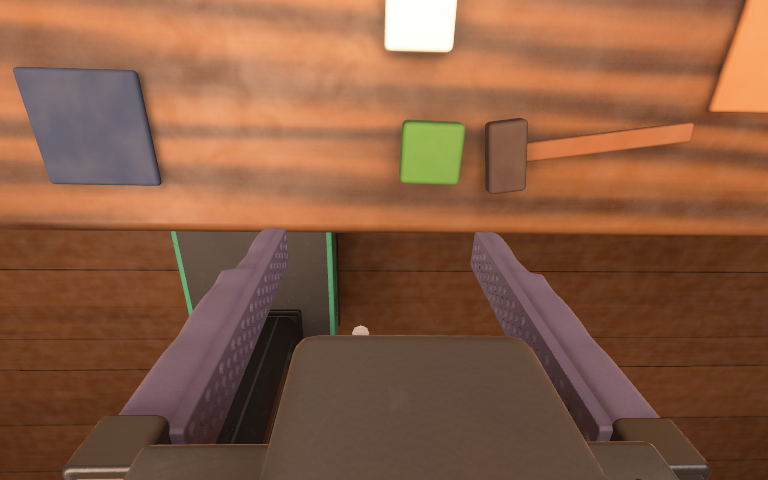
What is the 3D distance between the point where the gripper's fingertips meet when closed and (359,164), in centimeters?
21.0

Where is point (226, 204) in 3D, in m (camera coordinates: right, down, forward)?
(-0.155, -0.035, 0.375)

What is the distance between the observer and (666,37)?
12.87 inches

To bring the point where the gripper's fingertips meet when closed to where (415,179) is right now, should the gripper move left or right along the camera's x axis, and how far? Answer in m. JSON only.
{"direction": "right", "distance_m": 0.030}

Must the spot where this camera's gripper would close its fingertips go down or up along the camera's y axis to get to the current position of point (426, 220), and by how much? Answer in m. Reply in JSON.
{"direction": "up", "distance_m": 0.023}

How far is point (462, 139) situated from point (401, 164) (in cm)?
5.7

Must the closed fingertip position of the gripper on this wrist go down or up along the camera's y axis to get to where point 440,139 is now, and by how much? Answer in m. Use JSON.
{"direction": "up", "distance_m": 0.091}

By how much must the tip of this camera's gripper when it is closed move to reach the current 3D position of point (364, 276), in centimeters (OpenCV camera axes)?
(-6.4, 12.0, 111.5)

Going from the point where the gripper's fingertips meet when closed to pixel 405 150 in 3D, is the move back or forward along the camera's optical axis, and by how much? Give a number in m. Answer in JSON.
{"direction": "forward", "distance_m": 0.167}

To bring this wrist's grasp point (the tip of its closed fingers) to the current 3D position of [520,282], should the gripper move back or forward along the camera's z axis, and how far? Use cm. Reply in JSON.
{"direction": "back", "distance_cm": 4.2}

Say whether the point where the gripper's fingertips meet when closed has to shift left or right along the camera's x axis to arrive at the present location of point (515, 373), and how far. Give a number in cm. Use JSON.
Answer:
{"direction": "right", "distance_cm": 1.6}

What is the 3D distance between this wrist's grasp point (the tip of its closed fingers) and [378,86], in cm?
21.6

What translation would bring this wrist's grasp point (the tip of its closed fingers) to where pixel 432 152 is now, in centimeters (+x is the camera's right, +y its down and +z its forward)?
(4.4, -8.0, 16.8)

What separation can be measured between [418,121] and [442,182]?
0.191 feet

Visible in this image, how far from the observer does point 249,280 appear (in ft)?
0.403

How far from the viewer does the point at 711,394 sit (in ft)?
5.142

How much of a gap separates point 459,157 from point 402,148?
5.1 cm

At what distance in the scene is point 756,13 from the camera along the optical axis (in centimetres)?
31.5

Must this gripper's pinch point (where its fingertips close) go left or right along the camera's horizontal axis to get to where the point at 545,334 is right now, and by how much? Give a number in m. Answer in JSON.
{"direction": "right", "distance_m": 0.045}

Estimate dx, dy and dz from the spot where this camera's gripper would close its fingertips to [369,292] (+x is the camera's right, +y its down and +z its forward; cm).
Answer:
(-4.9, 17.7, 114.2)
